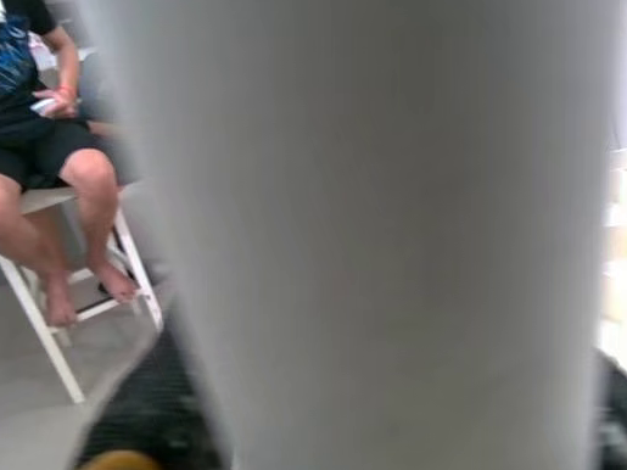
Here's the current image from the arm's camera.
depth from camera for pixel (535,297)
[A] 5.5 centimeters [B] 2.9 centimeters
[A] 5.5 centimeters
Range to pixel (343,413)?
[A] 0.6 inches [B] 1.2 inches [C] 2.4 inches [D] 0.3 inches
[C] 2.4 inches
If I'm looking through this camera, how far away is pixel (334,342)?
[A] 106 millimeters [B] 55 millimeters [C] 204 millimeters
[B] 55 millimeters
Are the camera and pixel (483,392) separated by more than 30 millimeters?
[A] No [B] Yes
[B] Yes
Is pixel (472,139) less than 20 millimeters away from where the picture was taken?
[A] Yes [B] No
[B] No
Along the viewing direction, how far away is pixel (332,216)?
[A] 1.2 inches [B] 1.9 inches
[B] 1.9 inches
